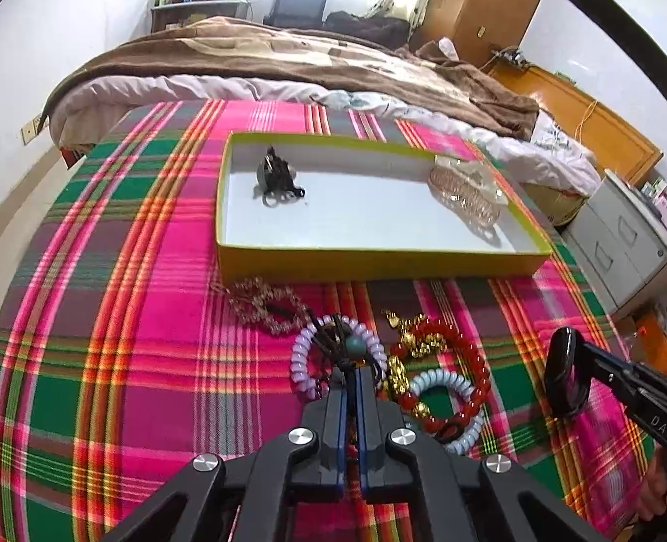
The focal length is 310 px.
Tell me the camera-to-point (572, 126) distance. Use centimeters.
around 115.2 centimeters

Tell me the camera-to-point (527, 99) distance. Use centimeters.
around 111.4 centimeters

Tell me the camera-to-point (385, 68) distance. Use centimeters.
around 108.5 centimeters

